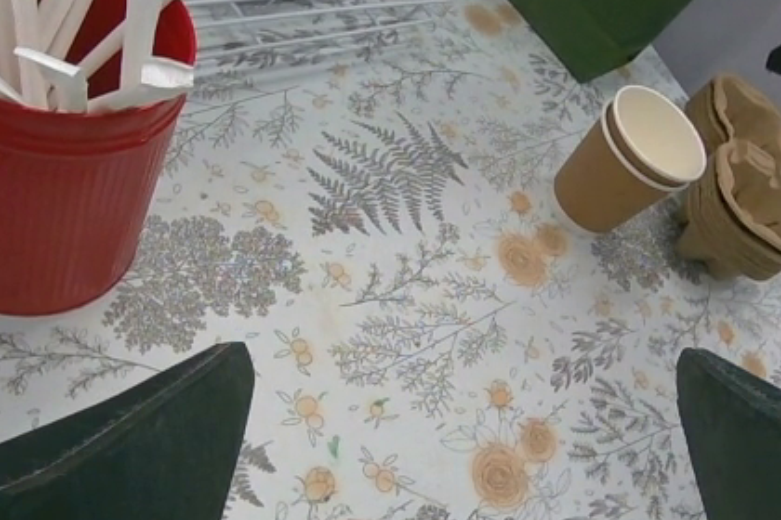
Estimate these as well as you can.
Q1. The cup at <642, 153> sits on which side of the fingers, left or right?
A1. Right, no doubt.

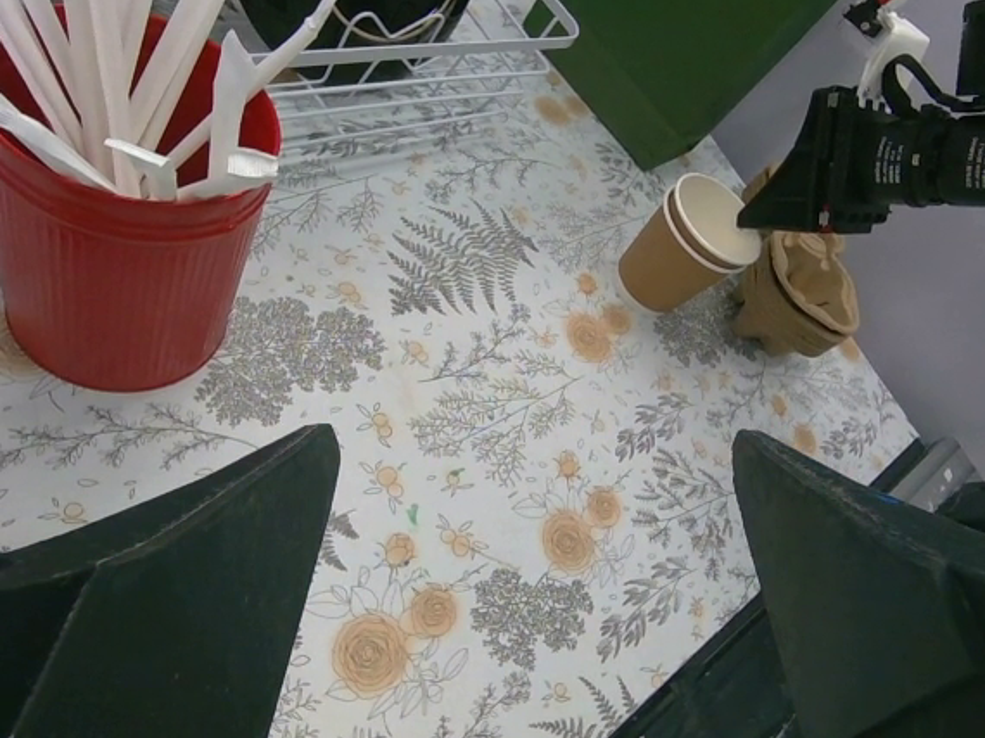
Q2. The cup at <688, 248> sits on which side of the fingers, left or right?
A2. Right, no doubt.

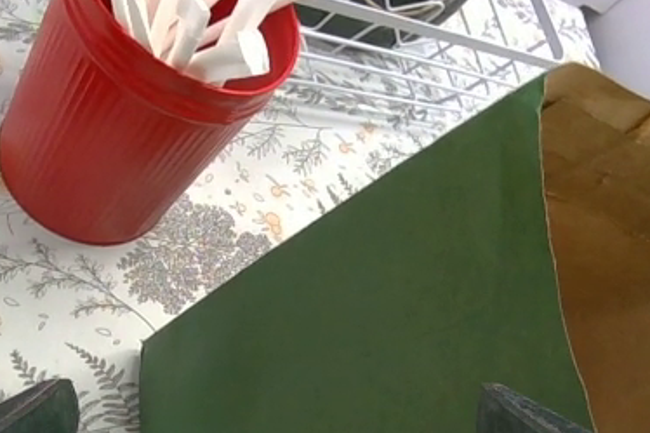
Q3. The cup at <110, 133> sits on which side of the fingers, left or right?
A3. Left, no doubt.

